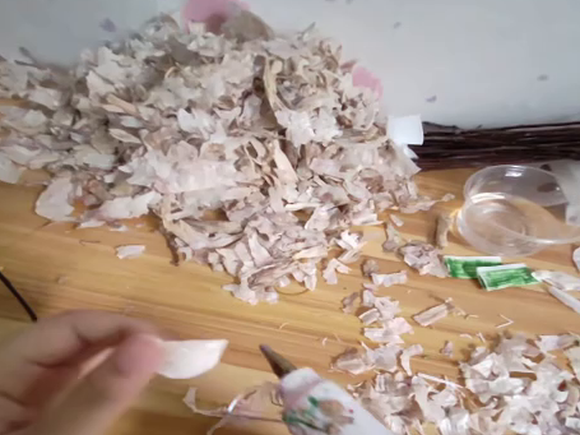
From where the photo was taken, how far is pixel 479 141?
444 millimetres

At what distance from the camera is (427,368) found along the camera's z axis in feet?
0.89

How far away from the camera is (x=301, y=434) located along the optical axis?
0.13 metres

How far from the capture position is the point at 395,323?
11.67 inches

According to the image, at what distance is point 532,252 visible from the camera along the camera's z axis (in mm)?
370

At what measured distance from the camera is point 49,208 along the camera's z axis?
1.199 feet

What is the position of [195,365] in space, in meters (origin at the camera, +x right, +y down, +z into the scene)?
(-0.032, 0.064, 0.122)

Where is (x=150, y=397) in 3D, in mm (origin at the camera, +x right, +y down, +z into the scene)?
(-92, 155, 235)

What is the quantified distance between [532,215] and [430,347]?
21.0cm

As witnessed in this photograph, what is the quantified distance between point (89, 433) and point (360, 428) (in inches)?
3.46

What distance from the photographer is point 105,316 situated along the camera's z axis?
12.9cm

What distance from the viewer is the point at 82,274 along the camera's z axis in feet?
1.04

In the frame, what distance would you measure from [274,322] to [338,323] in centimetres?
5.0

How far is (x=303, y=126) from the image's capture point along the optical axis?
38.9 cm

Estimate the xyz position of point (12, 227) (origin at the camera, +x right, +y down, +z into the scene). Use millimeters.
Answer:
(-229, 15, 348)

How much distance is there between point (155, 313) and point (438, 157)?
1.169 feet
